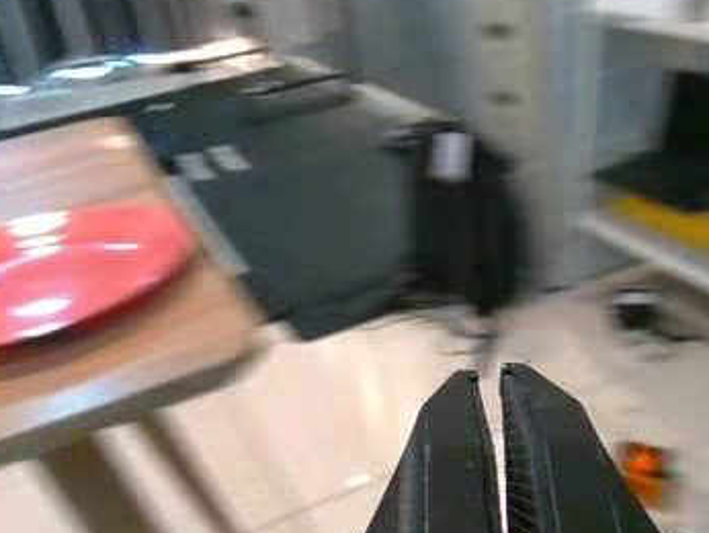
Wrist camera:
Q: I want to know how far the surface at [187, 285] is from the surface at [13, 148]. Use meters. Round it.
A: About 0.53 m
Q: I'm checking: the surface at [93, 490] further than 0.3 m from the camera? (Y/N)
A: Y
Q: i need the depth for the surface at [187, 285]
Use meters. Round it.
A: About 0.50 m
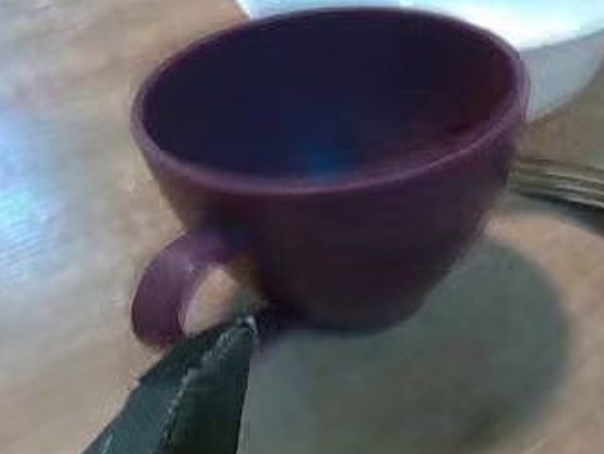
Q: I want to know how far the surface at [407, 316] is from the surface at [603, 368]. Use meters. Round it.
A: About 0.05 m
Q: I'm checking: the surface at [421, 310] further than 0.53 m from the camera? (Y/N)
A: N
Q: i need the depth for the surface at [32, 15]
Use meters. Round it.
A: About 0.43 m
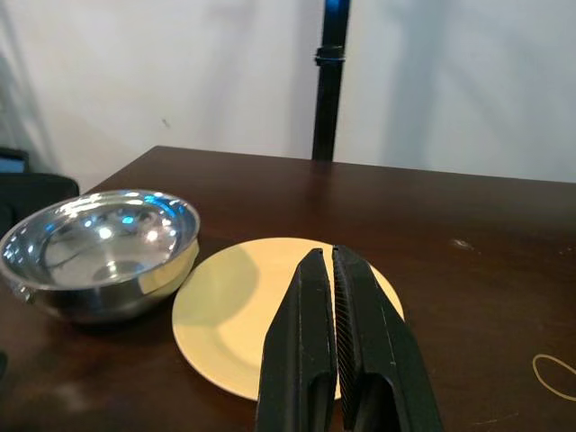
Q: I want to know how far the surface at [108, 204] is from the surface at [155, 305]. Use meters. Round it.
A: About 0.13 m
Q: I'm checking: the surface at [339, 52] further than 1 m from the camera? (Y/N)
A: N
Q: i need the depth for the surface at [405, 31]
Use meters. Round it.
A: About 0.86 m
